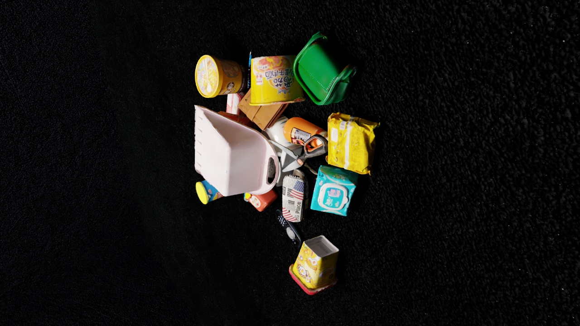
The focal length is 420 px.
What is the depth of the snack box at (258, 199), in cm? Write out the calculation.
Edge pixels: (244, 199), (277, 195)
True size ≈ 10.6 cm
Apparent size = √((277 − 244)² + (199 − 195)²) = 33 px
Distance = focal length × true size / apparent size = 420 × 10.6 / 33 = 134.9 cm
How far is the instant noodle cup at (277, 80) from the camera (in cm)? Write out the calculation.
Edge pixels: (250, 89), (302, 89)
True size ≈ 12.5 cm
Apparent size = 302 − 250 = 52 px
Distance = focal length × true size / apparent size = 420 × 12.5 / 52 = 101.0 cm
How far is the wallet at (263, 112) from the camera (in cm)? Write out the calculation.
Edge pixels: (246, 93), (277, 118)
True size ≈ 10.9 cm
Apparent size = √((277 − 246)² + (118 − 93)²) = 40 px
Distance = focal length × true size / apparent size = 420 × 10.9 / 40 = 114.5 cm
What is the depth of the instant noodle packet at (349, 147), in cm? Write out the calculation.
Edge pixels: (354, 116), (344, 169)
True size ≈ 11.4 cm
Apparent size = √((354 − 344)² + (169 − 116)²) = 54 px
Distance = focal length × true size / apparent size = 420 × 11.4 / 54 = 88.7 cm
